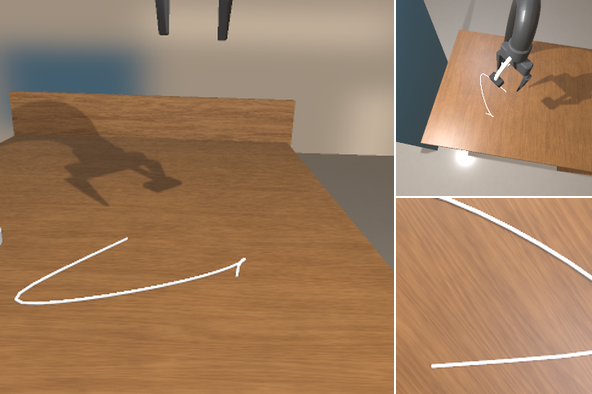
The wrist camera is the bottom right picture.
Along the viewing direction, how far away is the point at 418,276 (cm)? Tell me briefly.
39 cm from the camera.
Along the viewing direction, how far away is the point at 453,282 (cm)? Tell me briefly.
40 cm from the camera.
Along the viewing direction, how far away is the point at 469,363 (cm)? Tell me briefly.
42 cm from the camera.
